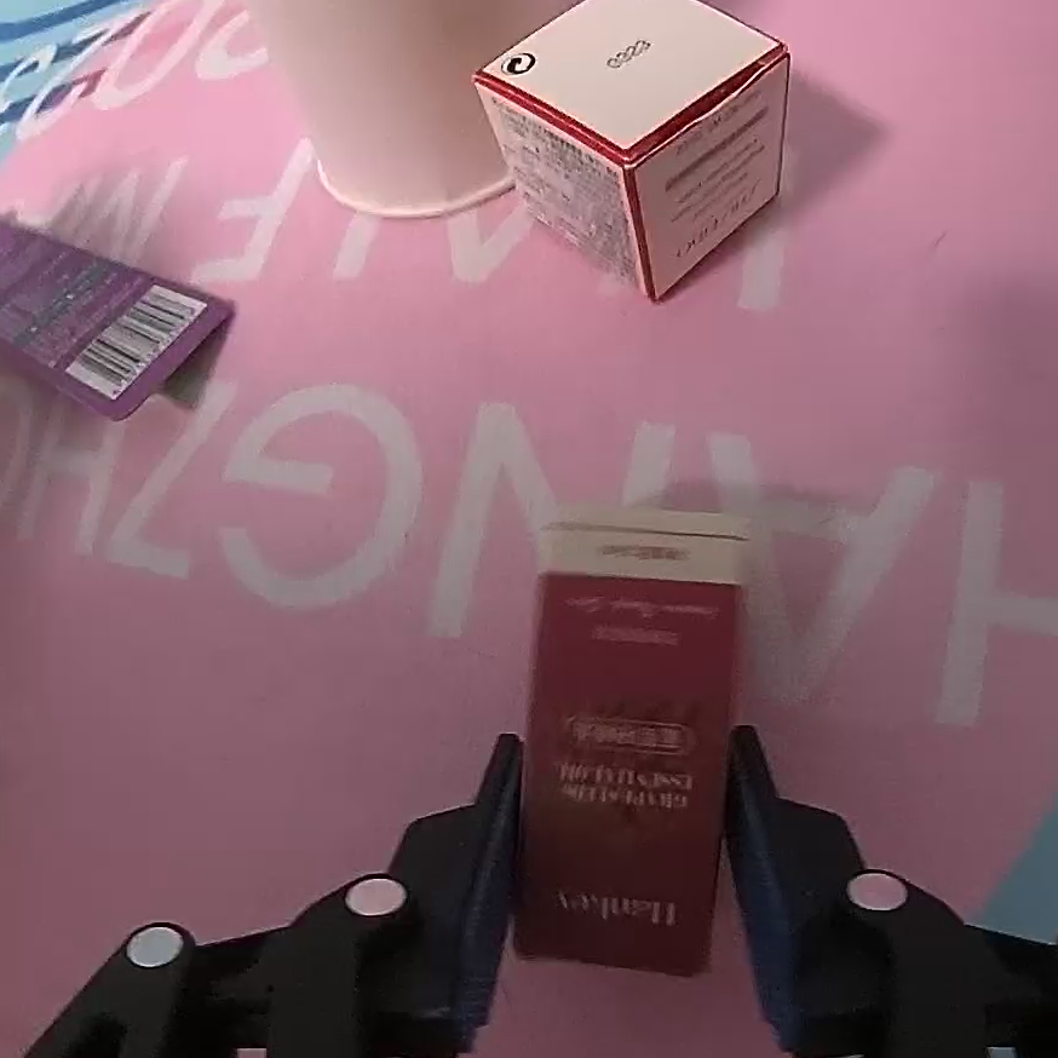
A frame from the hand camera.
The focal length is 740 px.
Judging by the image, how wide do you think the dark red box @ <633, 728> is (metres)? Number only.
0.028

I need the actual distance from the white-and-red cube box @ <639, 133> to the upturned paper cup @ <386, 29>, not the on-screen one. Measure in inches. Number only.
2.2

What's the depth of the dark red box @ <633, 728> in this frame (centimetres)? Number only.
10.0

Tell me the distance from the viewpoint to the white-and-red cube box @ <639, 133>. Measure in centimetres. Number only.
9.7

